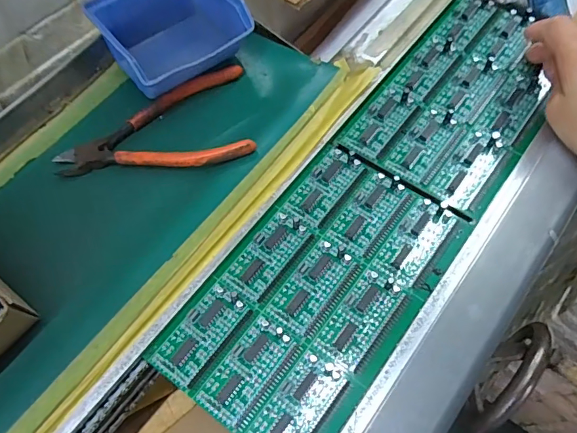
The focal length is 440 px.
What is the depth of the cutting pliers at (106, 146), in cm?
34.1
